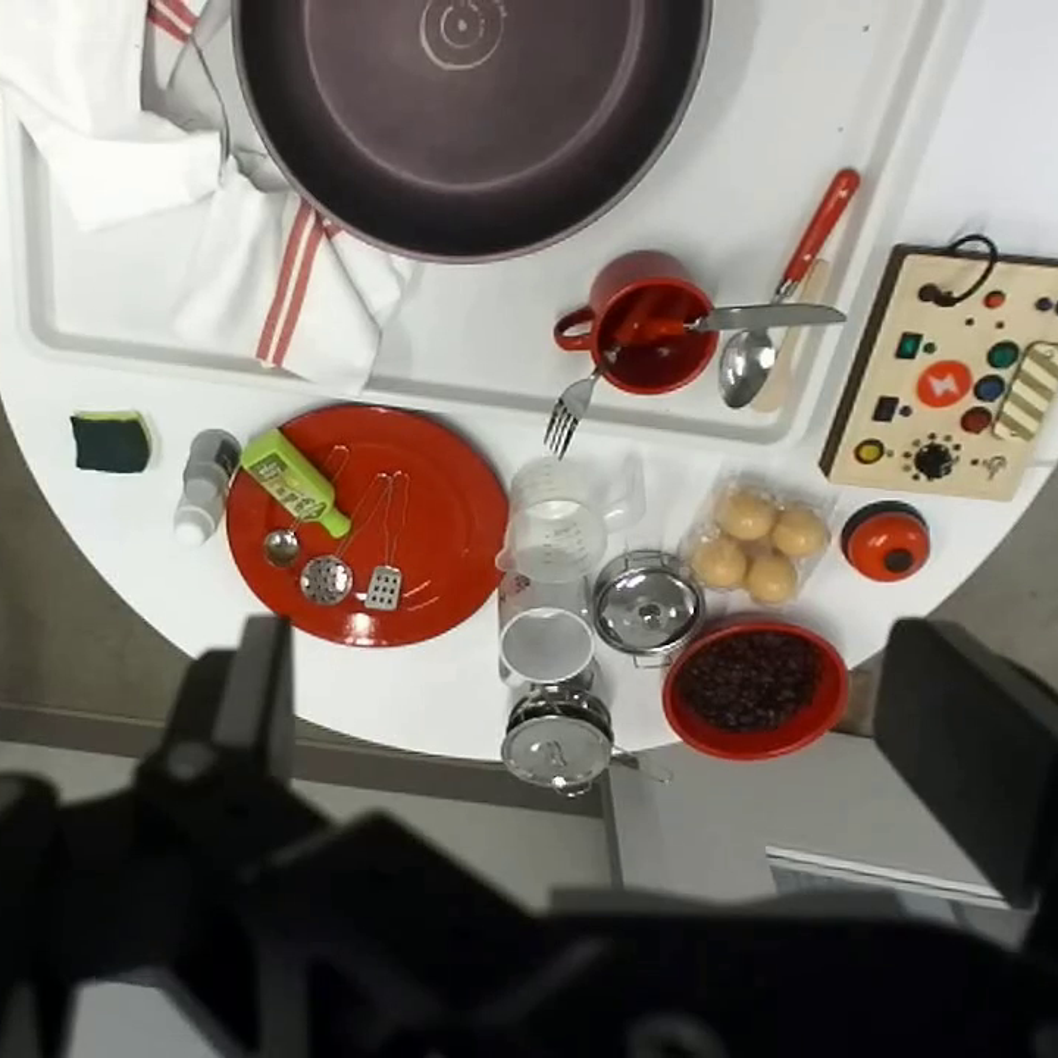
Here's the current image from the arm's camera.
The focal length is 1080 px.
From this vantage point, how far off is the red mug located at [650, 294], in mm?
781 mm.
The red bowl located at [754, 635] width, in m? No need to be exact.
0.16 m.
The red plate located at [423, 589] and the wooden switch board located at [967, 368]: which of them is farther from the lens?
The red plate.
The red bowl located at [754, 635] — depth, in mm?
935 mm.
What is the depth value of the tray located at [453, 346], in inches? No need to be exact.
35 in.
